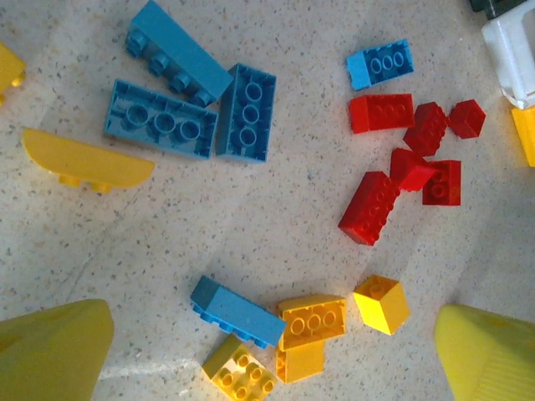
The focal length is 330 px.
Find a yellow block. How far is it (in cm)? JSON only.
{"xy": [78, 162], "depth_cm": 16.8}
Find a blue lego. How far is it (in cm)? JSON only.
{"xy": [156, 39], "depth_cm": 18.6}
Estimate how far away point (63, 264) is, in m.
0.192
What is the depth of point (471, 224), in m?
0.409
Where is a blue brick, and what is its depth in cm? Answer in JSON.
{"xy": [144, 116], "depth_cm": 19.9}
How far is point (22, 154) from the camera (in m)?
0.181
